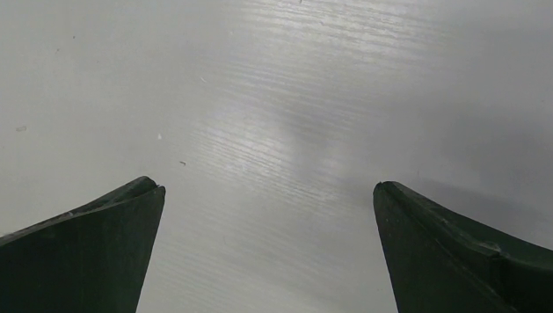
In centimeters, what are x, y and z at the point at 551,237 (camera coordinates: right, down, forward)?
(13.7, 4.0, 19.0)

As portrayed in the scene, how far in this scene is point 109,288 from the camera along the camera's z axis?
0.105 metres

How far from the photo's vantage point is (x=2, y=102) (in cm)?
29.0

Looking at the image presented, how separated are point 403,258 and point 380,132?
0.327ft

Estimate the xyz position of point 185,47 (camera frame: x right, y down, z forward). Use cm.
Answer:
(-5.7, -6.8, 23.4)

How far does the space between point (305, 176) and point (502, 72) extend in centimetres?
11.5

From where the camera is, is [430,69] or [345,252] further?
[345,252]

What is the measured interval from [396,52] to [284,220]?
116 mm

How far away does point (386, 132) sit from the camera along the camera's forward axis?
206 mm

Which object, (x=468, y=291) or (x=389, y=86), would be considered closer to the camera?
(x=468, y=291)

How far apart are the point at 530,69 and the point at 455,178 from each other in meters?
0.063

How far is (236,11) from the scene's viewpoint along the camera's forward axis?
0.219 metres

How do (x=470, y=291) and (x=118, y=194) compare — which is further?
(x=118, y=194)

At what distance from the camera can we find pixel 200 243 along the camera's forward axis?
255 millimetres

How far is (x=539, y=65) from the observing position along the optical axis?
0.179 m

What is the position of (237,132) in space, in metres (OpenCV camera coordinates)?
(-0.024, -0.015, 0.233)

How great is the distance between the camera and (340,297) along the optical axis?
23.1 cm

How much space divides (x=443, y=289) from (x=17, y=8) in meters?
0.324

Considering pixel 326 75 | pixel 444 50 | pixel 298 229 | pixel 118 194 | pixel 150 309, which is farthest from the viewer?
pixel 150 309

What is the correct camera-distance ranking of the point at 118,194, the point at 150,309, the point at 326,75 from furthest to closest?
the point at 150,309 → the point at 326,75 → the point at 118,194

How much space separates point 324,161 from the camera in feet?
0.719

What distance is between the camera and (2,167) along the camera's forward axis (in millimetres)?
303

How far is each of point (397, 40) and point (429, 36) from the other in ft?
0.051
